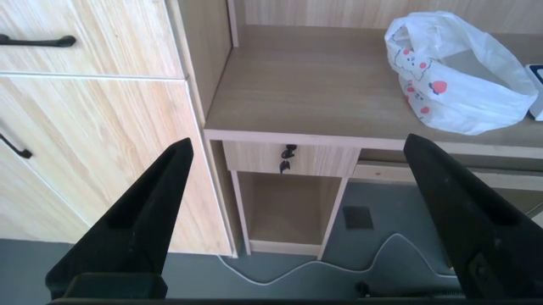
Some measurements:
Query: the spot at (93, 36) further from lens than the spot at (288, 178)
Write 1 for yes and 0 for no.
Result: 0
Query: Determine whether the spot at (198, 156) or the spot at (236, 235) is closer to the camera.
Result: spot at (198, 156)
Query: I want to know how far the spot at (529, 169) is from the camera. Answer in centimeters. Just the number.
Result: 61.2
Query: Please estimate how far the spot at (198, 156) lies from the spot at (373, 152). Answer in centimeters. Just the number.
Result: 38.0
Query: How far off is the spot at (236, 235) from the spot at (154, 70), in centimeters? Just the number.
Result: 65.4
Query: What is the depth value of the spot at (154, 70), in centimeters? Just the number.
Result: 45.1
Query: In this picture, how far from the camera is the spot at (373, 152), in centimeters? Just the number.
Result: 59.8
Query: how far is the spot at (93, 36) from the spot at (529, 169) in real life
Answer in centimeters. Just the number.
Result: 90.0
